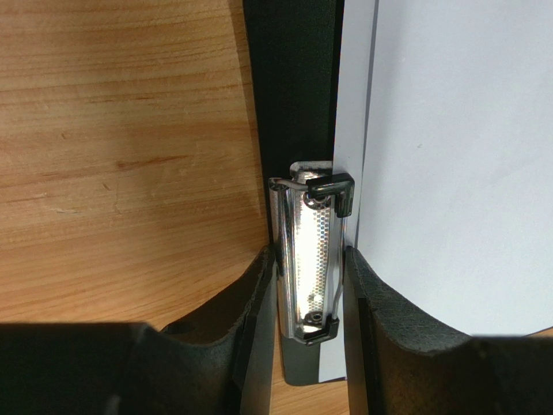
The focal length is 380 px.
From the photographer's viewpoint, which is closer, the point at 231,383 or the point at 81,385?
the point at 81,385

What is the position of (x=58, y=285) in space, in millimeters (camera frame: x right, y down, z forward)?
(-76, 27, 138)

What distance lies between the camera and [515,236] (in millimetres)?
196

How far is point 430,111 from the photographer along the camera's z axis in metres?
0.131

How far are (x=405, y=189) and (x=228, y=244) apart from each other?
76mm

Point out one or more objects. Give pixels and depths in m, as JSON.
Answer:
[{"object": "black board", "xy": [290, 86], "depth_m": 0.113}, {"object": "sheet", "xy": [519, 155], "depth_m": 0.158}]

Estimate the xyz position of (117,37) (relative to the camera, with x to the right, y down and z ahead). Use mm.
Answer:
(-39, -42, 97)

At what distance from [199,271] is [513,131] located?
0.465 ft

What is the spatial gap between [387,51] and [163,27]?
65 mm

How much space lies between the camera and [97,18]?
93mm

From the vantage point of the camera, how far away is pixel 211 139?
11.9 centimetres

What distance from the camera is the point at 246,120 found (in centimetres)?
11.8

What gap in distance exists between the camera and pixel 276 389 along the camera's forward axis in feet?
0.740

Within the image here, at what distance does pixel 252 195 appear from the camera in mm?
135

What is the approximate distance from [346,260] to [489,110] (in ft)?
0.269

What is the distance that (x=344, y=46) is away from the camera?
0.109 metres

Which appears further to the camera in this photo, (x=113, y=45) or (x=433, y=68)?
(x=433, y=68)

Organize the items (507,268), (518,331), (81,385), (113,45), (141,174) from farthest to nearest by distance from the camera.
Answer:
(518,331)
(507,268)
(141,174)
(113,45)
(81,385)
